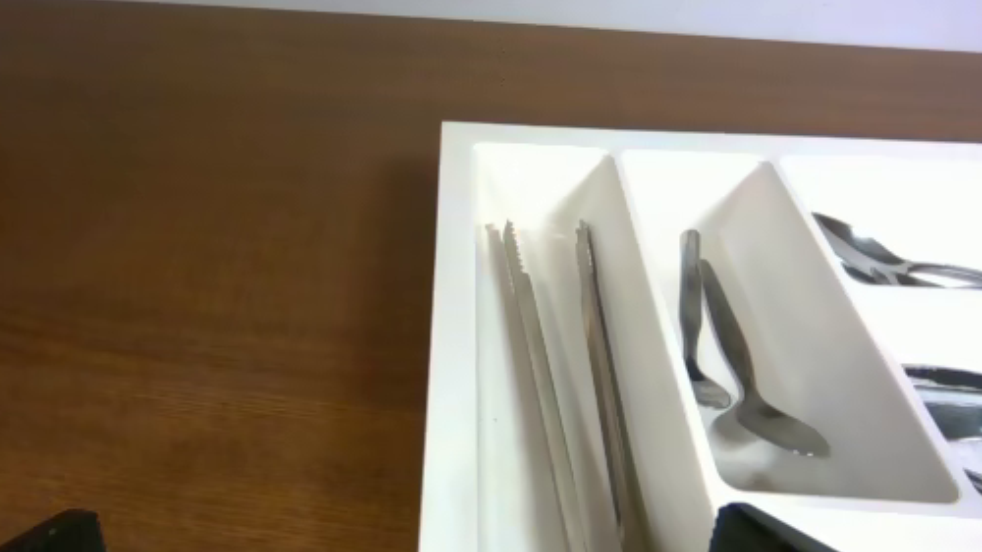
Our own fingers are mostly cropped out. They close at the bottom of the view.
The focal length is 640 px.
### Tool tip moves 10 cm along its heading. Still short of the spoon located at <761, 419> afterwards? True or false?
True.

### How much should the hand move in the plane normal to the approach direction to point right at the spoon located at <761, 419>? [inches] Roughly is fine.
Right: 6 in / down: 3 in.

